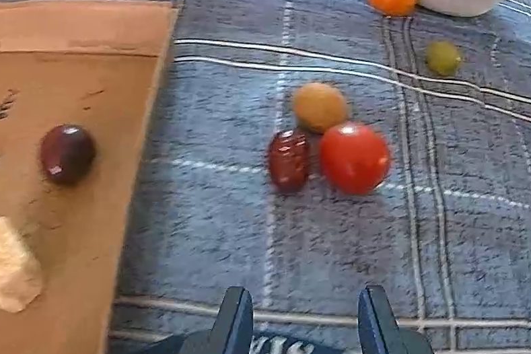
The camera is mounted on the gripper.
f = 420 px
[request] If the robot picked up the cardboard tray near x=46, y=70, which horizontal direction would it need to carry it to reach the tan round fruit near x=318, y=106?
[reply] right
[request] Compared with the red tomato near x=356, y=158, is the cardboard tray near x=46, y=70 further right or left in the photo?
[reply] left
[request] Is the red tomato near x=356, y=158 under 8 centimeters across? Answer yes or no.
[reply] Yes.
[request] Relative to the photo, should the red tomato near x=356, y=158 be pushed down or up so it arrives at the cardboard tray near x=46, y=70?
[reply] up
